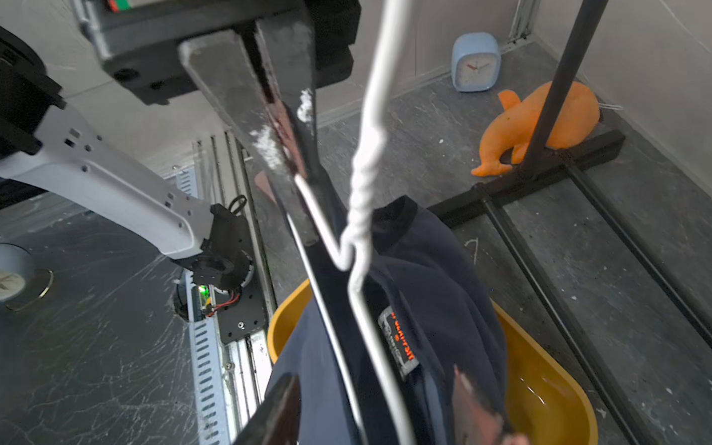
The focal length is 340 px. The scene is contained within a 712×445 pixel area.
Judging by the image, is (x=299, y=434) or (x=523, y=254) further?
(x=523, y=254)

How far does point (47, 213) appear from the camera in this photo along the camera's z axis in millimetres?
701

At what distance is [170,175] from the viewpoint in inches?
27.57

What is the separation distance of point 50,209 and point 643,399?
1021 millimetres

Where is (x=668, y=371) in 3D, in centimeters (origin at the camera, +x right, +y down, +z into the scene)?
(40.0, 17.7, 41.4)

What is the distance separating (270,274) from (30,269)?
396 mm

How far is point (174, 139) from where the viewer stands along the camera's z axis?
27.95 inches

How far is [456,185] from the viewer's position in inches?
22.96

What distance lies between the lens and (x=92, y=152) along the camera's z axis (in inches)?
12.71

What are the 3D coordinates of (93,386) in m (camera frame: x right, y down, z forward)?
(-0.378, 0.220, 0.538)

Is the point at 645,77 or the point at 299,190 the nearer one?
the point at 299,190

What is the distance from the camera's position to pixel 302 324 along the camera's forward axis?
440mm

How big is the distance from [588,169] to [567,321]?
0.260 meters

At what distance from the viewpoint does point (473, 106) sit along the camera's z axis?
65.6 centimetres

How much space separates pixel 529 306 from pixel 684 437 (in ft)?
0.671

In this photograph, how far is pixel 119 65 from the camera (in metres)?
0.118

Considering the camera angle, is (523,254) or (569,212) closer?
(523,254)

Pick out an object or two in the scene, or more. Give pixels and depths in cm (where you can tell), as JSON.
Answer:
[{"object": "white wire hanger", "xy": [365, 186]}, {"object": "orange toy", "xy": [575, 117], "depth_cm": 51.6}, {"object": "blue clock", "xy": [476, 62], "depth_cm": 62.0}]
